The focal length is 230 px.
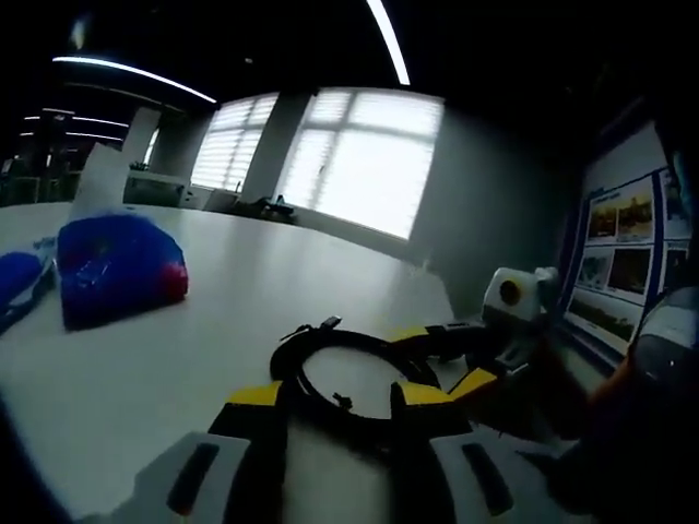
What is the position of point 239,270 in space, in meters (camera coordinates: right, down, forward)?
(-0.163, -0.007, 0.328)

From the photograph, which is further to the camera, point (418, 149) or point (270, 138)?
point (270, 138)

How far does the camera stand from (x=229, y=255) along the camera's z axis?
38.3cm

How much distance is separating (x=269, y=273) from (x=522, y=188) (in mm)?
2456

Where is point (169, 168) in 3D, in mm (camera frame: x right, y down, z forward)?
(-3655, -2192, 3351)

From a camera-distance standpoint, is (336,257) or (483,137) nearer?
(336,257)

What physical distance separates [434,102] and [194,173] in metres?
3.97

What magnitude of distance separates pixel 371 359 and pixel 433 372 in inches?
2.36

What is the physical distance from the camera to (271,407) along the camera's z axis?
76 millimetres

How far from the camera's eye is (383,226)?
2.23 m

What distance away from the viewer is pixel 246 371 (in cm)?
13.4

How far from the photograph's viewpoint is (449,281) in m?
2.01

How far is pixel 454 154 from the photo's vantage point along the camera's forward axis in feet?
6.31

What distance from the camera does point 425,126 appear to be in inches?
79.21

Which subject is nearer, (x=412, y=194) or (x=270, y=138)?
(x=412, y=194)

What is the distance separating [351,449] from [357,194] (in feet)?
7.88

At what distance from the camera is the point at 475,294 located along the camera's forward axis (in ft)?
6.30

